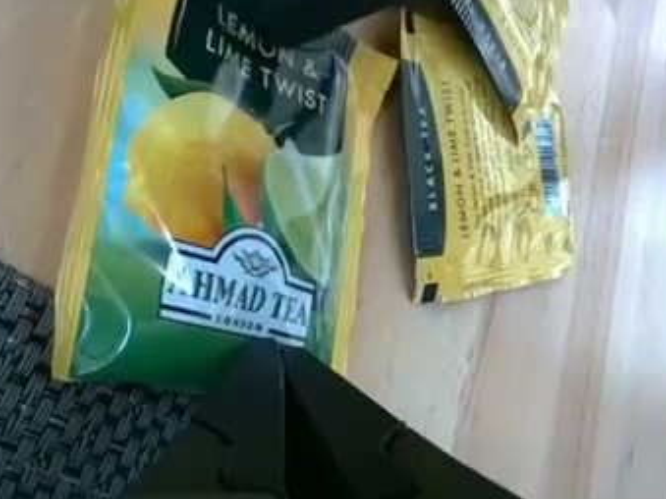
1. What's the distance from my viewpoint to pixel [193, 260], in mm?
94 mm.
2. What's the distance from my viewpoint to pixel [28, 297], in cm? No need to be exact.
8 cm, roughly.
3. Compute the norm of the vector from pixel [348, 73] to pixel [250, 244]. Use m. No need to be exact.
0.04 m or so.
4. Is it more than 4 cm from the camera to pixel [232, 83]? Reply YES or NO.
YES
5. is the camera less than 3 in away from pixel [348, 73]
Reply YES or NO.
NO
